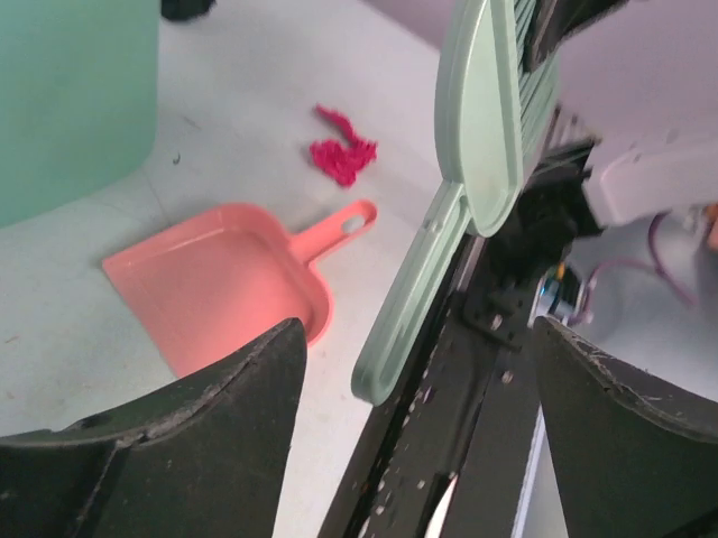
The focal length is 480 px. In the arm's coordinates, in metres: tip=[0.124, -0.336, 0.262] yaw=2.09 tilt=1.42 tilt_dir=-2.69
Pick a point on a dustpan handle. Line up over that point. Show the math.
Dustpan handle: pixel (404, 308)
Where the gripper would land: (417, 328)
Gap right in the picture: about -0.006 m
Gap up in the picture: about 0.003 m
Picture right, in the arm's axes = (cos(yaw), sin(yaw)) = (cos(2.09), sin(2.09)) = (-0.496, 0.868)
Picture up, in the arm's axes = (-sin(yaw), cos(yaw)) = (-0.868, -0.496)
Move = gap right * picture right + gap up * picture up = -0.006 * (-0.496, 0.868) + 0.003 * (-0.868, -0.496) = (0.000, -0.007) m
Target = tip + move = (0.124, -0.336) + (0.000, -0.007) = (0.124, -0.343) m
Length of the move = sqrt(0.000^2 + (-0.007)^2) = 0.007 m
Lined up to begin with (within 0.02 m)? 0.007 < 0.02, so yes
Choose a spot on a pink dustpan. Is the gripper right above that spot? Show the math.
Pink dustpan: pixel (215, 279)
Where the gripper would land: (417, 328)
Gap right in the picture: about -0.071 m
Gap up in the picture: about 0.130 m
Picture right, in the arm's axes = (cos(yaw), sin(yaw)) = (cos(2.09), sin(2.09)) = (-0.496, 0.868)
Picture up, in the arm's axes = (-sin(yaw), cos(yaw)) = (-0.868, -0.496)
Move = gap right * picture right + gap up * picture up = -0.071 * (-0.496, 0.868) + 0.130 * (-0.868, -0.496) = (-0.078, -0.126) m
Target = tip + move = (0.124, -0.336) + (-0.078, -0.126) = (0.046, -0.462) m
Length of the move = sqrt((-0.078)^2 + (-0.126)^2) = 0.148 m
Lined up (within 0.02 m)? 0.148 >= 0.02, so no
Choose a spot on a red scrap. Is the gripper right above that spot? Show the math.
Red scrap: pixel (341, 161)
Where the gripper would land: (417, 328)
Gap right in the picture: about 0.018 m (as if seen from straight overhead; perspective puts the point's pixel left of the landing spot)
Gap up in the picture: about 0.281 m
Picture right, in the arm's axes = (cos(yaw), sin(yaw)) = (cos(2.09), sin(2.09)) = (-0.496, 0.868)
Picture up, in the arm's axes = (-sin(yaw), cos(yaw)) = (-0.868, -0.496)
Move = gap right * picture right + gap up * picture up = 0.018 * (-0.496, 0.868) + 0.281 * (-0.868, -0.496) = (-0.253, -0.124) m
Target = tip + move = (0.124, -0.336) + (-0.253, -0.124) = (-0.129, -0.460) m
Length of the move = sqrt((-0.253)^2 + (-0.124)^2) = 0.282 m
Lined up (within 0.02 m)? 0.282 >= 0.02, so no
